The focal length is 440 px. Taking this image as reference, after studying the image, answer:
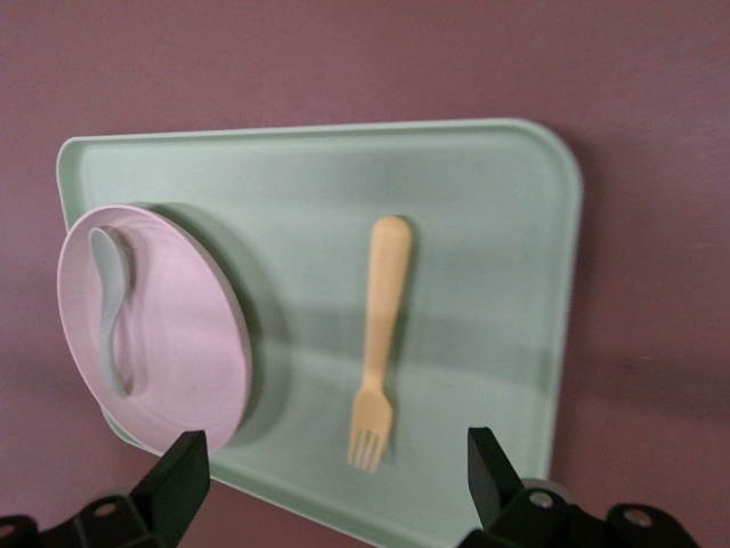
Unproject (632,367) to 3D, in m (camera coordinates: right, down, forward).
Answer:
(0.124, 0.043, 0.205)

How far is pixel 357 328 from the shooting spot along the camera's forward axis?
267mm

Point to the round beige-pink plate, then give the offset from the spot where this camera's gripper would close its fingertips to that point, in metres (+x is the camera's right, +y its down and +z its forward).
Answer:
[184,343], offset (-0.129, -0.008, 0.172)

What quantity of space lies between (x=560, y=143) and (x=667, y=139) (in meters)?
0.041

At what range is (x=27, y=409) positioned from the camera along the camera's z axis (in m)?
0.500

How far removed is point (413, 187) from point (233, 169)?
0.122 metres

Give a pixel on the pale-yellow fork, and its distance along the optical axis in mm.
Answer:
[380, 343], 257 mm

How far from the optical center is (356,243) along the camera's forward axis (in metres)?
0.253

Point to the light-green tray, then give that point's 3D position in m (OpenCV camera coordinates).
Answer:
[479,228], at (0.055, -0.023, 0.219)

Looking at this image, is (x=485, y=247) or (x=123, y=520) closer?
(x=123, y=520)

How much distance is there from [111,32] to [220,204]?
0.146 metres

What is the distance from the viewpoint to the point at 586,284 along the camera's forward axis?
0.674ft

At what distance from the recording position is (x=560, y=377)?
0.725 ft

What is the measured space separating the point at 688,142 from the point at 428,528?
9.98 inches

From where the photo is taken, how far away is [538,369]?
22.2 cm

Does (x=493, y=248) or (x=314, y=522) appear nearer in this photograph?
(x=493, y=248)

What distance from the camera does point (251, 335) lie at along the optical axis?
1.008 ft

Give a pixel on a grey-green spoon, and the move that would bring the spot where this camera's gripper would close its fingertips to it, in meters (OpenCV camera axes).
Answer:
(112, 309), offset (-0.186, -0.033, 0.174)

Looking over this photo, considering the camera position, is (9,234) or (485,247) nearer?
(485,247)

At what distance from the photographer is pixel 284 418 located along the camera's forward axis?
12.28 inches

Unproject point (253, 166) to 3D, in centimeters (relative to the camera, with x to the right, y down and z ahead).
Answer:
(-7.0, -6.8, 27.2)
